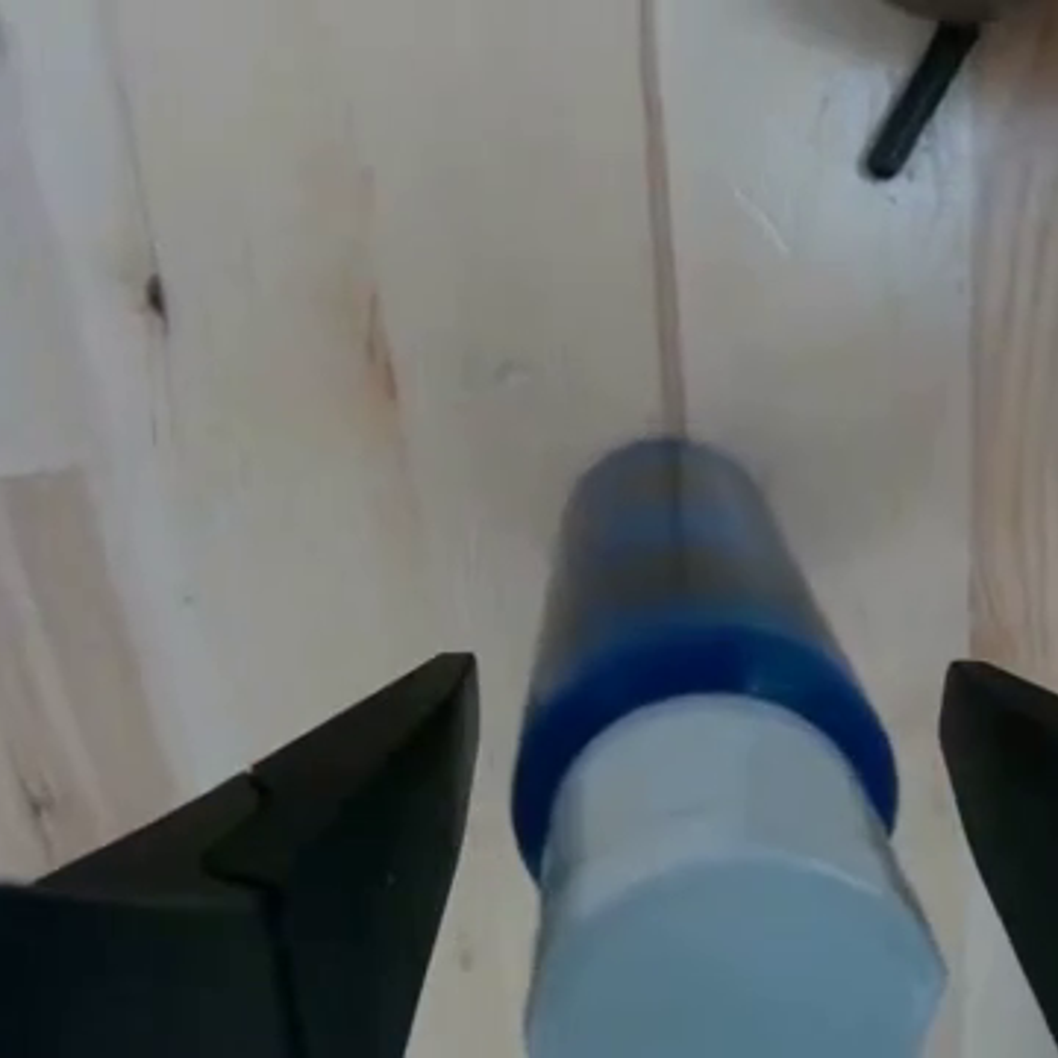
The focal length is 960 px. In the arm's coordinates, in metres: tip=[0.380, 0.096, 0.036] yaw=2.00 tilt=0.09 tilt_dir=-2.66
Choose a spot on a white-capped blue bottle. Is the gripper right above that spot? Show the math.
White-capped blue bottle: at (736, 941)
Where the gripper would land: (714, 694)
Gap right in the picture ≈ -0.003 m
Gap up in the picture ≈ 0.009 m, ignoring height (the point only appears below the landing spot because of the viewpoint)
Picture right, in the arm's axes = (cos(yaw), sin(yaw)) = (cos(2.00), sin(2.00)) = (-0.416, 0.909)
Picture up, in the arm's axes = (-sin(yaw), cos(yaw)) = (-0.909, -0.416)
Move = gap right · picture right + gap up · picture up = -0.003 · (-0.416, 0.909) + 0.009 · (-0.909, -0.416) = (-0.007, -0.006) m
New position = tip + move = (0.380, 0.096) + (-0.007, -0.006) = (0.373, 0.090) m
Length of the move = √((-0.007)² + (-0.006)²) = 0.009 m
Lined up (within 0.02 m)? 0.009 < 0.02, so yes
